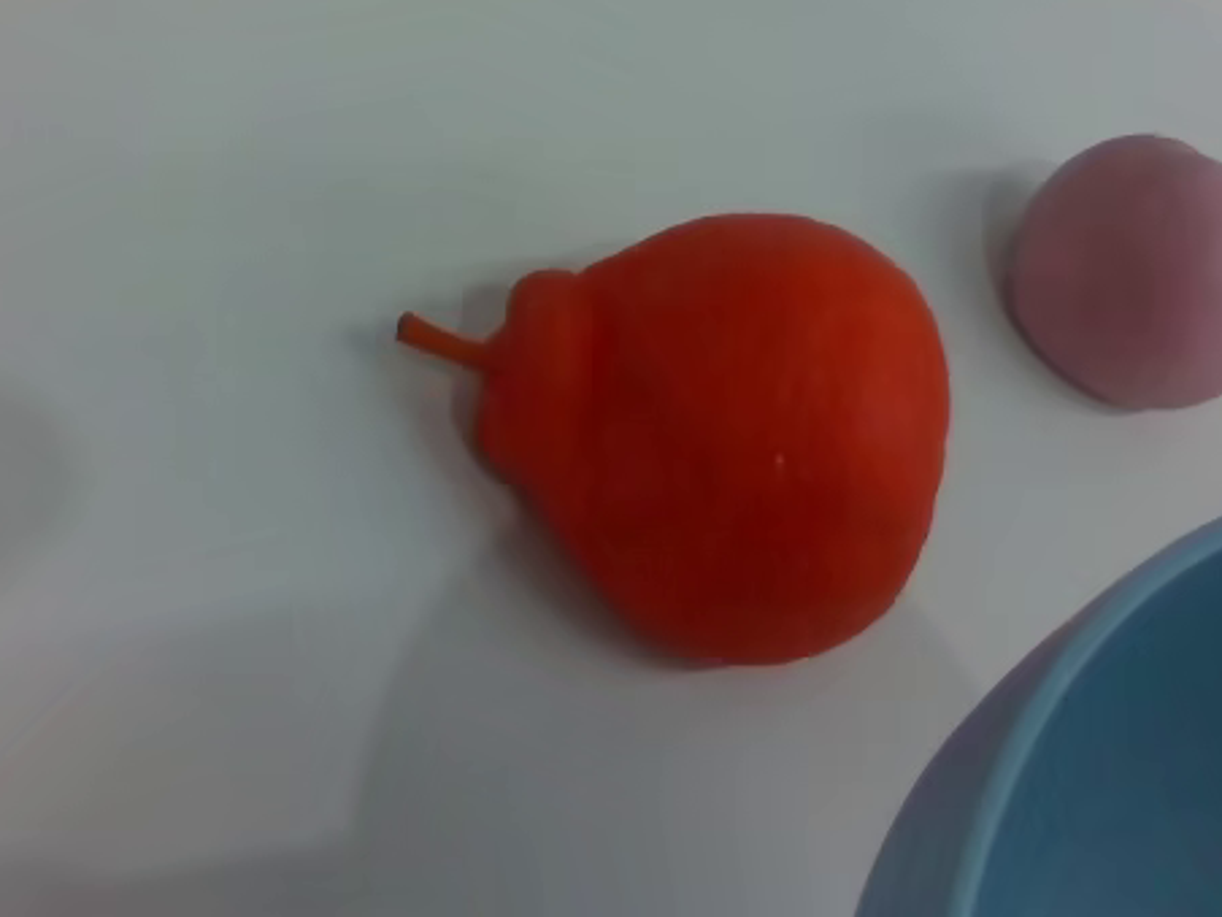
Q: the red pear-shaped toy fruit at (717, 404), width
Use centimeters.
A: 7.7 cm
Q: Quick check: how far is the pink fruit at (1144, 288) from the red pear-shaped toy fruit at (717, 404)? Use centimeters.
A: 14.2 cm
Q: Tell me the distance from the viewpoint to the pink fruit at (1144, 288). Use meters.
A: 0.371 m
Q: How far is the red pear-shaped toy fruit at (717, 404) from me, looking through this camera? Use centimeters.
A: 28.3 cm
